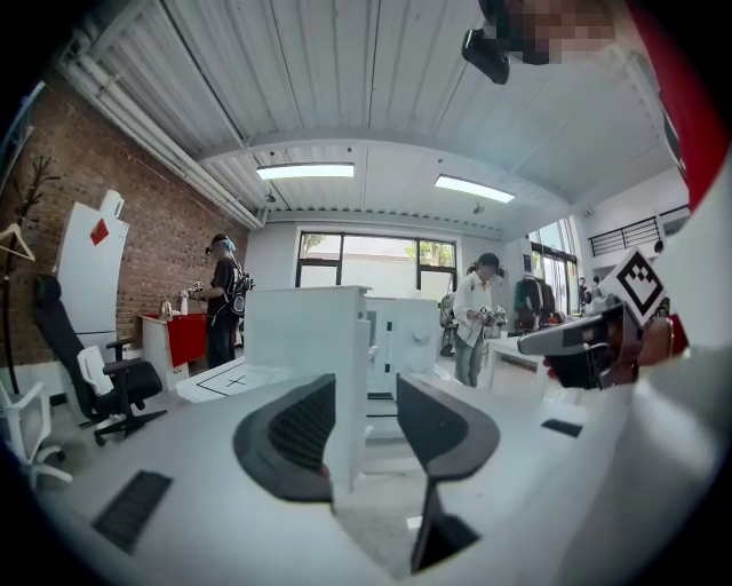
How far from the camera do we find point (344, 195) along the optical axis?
2.724 metres

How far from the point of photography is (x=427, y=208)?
3.029 meters

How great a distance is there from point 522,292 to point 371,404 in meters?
4.720

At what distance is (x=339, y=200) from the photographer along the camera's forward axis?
2.907m

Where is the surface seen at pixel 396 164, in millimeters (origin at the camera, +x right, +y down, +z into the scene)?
(388, -1717, 1977)

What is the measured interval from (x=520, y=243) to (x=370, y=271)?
417.7 cm

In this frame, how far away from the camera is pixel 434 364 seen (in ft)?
1.227

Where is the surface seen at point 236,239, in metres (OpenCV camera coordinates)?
(-2.497, -1.014, 2.760)

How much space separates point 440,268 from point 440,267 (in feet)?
0.085

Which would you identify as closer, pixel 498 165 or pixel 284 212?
pixel 498 165

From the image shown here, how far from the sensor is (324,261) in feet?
11.394

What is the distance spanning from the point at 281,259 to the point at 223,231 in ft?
3.906

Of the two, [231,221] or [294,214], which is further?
[294,214]

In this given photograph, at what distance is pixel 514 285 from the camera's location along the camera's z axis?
3.543 meters

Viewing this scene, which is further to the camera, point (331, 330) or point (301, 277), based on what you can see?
point (301, 277)

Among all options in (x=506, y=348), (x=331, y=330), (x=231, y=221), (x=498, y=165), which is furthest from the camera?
(x=231, y=221)

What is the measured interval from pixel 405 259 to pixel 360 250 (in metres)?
0.981

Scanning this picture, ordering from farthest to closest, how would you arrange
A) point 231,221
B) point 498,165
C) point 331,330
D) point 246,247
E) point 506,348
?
point 246,247 → point 231,221 → point 498,165 → point 506,348 → point 331,330

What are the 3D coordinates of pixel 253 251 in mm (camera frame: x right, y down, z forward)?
(-2339, -858, 3131)

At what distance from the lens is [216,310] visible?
117.0 centimetres

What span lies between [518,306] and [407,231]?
10.527ft

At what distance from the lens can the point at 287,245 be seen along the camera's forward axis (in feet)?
10.563

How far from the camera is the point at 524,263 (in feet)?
11.874
